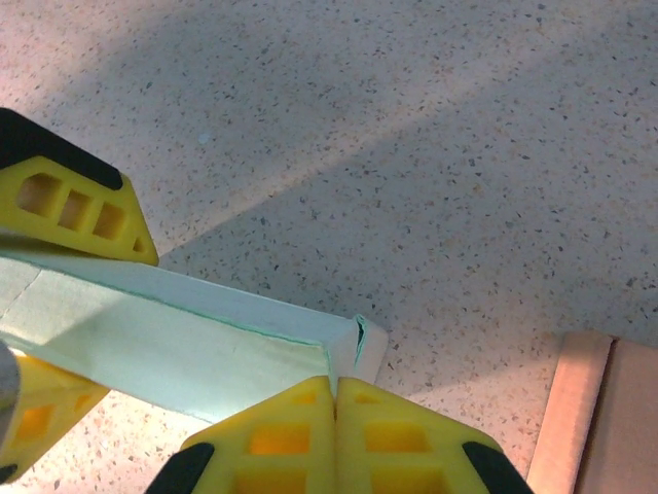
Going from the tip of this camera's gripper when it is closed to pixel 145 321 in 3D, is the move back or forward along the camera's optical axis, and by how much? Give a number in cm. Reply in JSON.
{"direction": "forward", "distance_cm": 2.3}

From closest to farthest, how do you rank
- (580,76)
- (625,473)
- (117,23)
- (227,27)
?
1. (625,473)
2. (580,76)
3. (227,27)
4. (117,23)

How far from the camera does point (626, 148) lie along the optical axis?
0.209 m

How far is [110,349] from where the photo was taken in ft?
0.400

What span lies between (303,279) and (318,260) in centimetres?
1.3

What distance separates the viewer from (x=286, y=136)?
249 mm

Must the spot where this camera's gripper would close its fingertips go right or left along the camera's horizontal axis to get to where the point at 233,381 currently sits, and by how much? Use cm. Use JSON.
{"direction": "left", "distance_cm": 2.8}

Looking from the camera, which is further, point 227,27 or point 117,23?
point 117,23

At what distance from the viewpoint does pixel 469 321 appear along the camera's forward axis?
206 millimetres

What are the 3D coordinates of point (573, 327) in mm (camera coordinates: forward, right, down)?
(196, 119, 38)

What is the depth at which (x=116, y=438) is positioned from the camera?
0.228 m

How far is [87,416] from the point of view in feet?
0.769

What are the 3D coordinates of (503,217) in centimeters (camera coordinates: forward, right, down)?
(21.4, 9.2, -1.8)

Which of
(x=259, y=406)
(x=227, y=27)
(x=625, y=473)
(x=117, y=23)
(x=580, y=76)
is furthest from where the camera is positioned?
(x=117, y=23)

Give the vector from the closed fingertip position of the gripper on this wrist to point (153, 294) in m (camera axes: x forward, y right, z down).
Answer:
(0.023, -0.052, -0.022)

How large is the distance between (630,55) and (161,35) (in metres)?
0.298

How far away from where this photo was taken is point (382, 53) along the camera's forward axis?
0.249m

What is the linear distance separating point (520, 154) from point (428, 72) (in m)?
0.074

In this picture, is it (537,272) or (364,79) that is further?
(364,79)

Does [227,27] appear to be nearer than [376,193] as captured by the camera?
No

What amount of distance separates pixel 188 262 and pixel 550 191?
20.9cm

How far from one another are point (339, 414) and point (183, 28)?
0.302 meters

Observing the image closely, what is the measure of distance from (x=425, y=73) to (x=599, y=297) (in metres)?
0.157

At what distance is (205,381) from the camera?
11.6 centimetres

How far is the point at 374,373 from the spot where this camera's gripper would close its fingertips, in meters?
0.105

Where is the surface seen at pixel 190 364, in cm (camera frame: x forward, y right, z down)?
(11.6, -4.0, 3.3)

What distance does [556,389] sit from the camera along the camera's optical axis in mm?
183
